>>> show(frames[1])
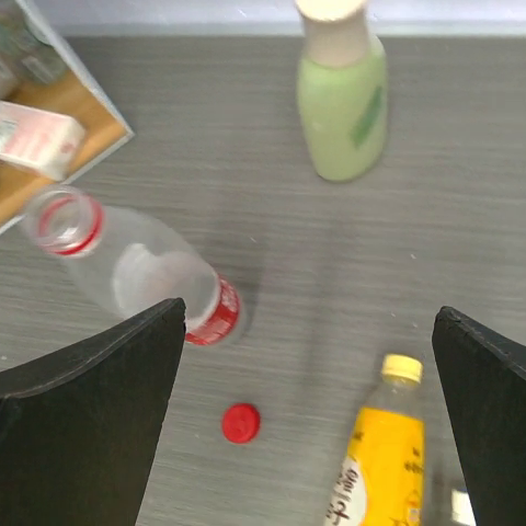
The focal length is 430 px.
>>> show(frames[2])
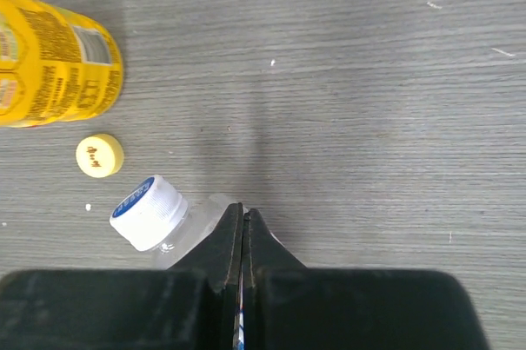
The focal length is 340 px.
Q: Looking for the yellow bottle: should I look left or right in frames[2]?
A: left
